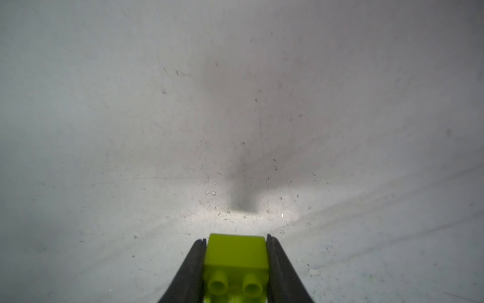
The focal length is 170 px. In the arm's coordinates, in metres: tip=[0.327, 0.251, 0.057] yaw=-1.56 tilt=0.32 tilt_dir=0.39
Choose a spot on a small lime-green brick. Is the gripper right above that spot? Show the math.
Small lime-green brick: pixel (236, 254)
Going straight down, the gripper lands at: (236, 248)
Offset right in the picture ≈ 0.001 m
Offset up in the picture ≈ 0.007 m, ignoring height (the point only appears below the landing spot because of the viewpoint)
Picture right, in the arm's axes = (cos(yaw), sin(yaw)) = (cos(-1.56), sin(-1.56)) = (0.011, -1.000)
Picture up, in the arm's axes = (-sin(yaw), cos(yaw)) = (1.000, 0.011)
Move = offset right × picture right + offset up × picture up = 0.001 × (0.011, -1.000) + 0.007 × (1.000, 0.011) = (0.007, -0.001) m
Goal = tip + move = (0.327, 0.251) + (0.007, -0.001) = (0.334, 0.250) m
Distance to move = √(0.007² + (-0.001)²) = 0.007 m
Lined up (within 0.02 m)? 0.007 < 0.02, so yes
